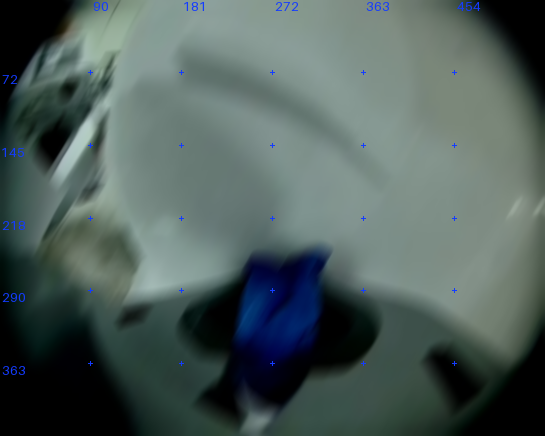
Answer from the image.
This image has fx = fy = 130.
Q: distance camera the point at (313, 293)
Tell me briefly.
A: 2.8 in.
